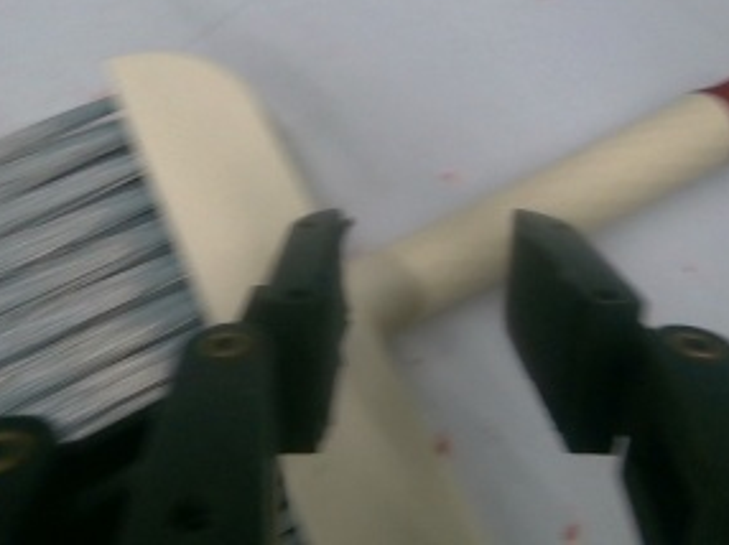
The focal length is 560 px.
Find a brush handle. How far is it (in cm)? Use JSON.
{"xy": [444, 263], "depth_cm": 12.8}
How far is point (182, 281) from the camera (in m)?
0.137
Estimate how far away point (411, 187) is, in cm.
15.9
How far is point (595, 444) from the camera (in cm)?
7.7
